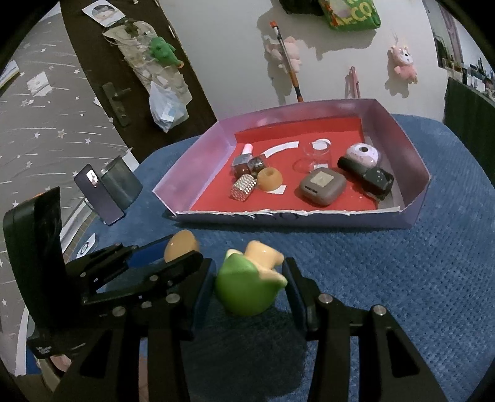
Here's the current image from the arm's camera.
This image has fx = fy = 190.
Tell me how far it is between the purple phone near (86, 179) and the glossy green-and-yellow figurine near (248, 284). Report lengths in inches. 17.2 inches.
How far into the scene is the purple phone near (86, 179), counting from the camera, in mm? 308 millimetres.
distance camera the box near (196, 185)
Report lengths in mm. 310 millimetres.
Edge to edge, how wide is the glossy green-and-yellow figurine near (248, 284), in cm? 3.5 centimetres.
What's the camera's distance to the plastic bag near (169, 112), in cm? 82.0 centimetres.
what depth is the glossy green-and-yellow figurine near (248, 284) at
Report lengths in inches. 3.8 inches.
